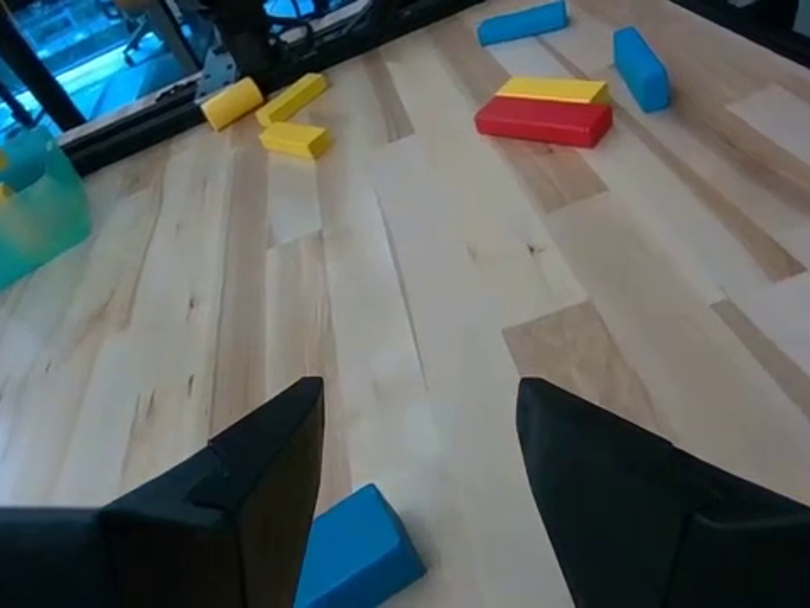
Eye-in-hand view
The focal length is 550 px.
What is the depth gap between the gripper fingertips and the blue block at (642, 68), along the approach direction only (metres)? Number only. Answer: 0.279
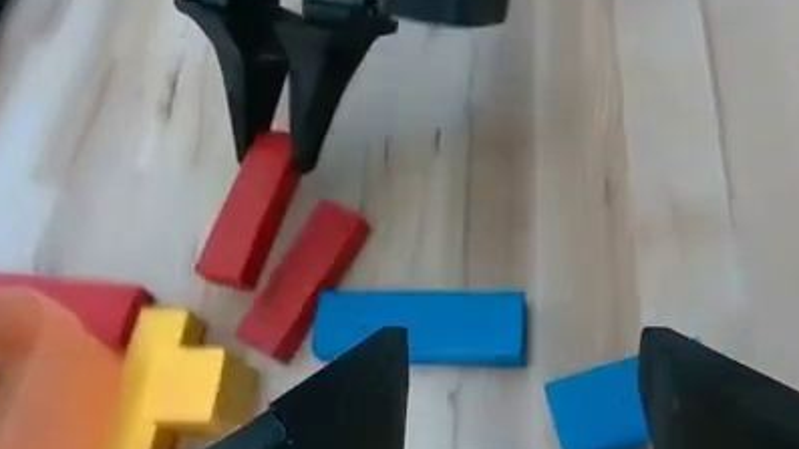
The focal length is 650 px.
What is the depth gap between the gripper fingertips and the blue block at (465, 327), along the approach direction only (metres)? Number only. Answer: 0.147
